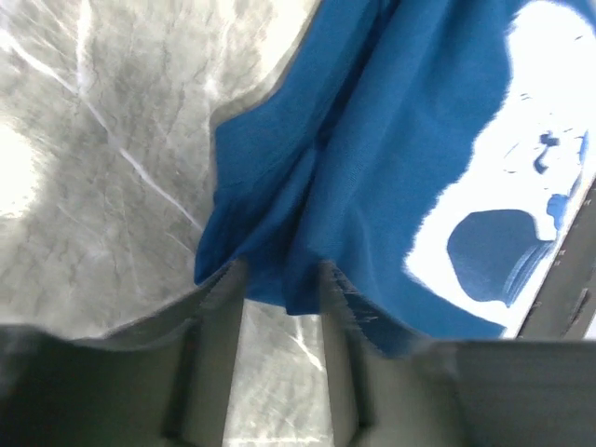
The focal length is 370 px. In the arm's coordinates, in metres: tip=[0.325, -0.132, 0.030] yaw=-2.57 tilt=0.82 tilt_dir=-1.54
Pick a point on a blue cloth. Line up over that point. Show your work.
Blue cloth: pixel (333, 171)
Spot straight below the gripper: (270, 261)
Error right in the picture: about 0.026 m
Error up in the picture: about 0.039 m
Picture right, in the arm's axes = (cos(yaw), sin(yaw)) = (cos(-2.57), sin(-2.57)) = (-0.841, -0.541)
Picture up, in the arm's axes = (-sin(yaw), cos(yaw)) = (0.541, -0.841)
Move = error right * picture right + error up * picture up = 0.026 * (-0.841, -0.541) + 0.039 * (0.541, -0.841) = (-0.001, -0.047) m
New position = tip + move = (0.325, -0.132) + (-0.001, -0.047) = (0.324, -0.179) m
Length of the move = sqrt((-0.001)^2 + (-0.047)^2) = 0.047 m
Already lined up (within 0.02 m)? 0.047 >= 0.02, so no
